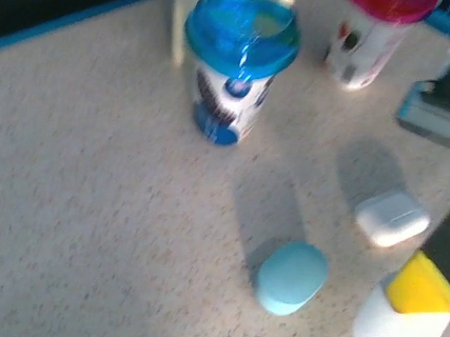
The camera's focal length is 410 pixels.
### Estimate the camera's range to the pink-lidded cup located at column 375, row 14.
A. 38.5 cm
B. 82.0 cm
A

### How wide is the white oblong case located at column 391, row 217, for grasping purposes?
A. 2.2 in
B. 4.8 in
A

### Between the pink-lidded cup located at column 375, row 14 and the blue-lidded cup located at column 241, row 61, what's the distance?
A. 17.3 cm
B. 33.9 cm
A

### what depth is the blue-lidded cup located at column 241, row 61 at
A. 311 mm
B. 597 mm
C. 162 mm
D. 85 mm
A

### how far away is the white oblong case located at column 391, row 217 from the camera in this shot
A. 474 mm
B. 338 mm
B

